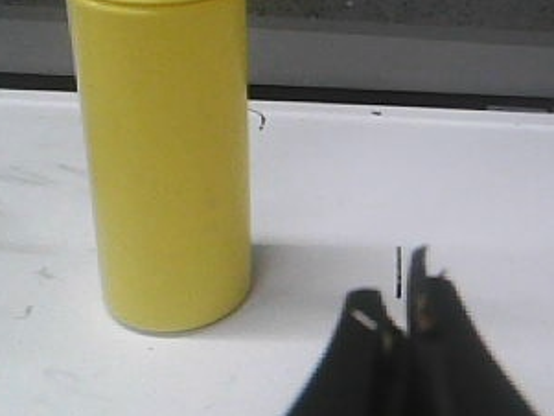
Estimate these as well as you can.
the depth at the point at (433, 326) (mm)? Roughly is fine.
99
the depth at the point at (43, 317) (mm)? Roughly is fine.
397
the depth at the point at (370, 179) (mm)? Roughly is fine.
487
